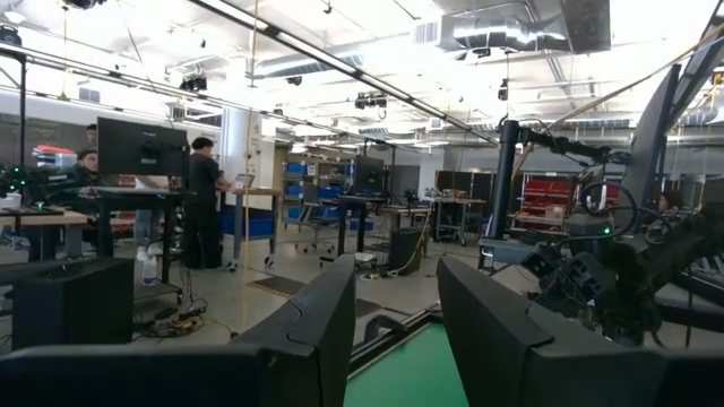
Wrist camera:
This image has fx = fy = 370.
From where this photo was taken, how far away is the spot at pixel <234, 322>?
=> 282.8 cm
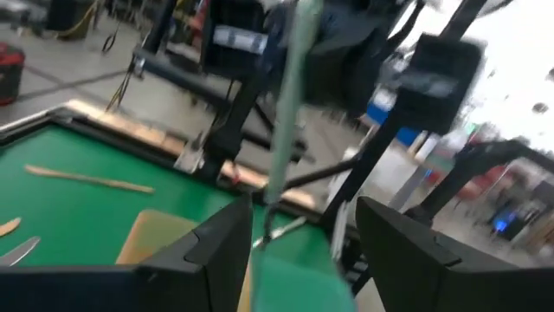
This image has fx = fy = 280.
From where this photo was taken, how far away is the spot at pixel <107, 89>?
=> 305.5 cm
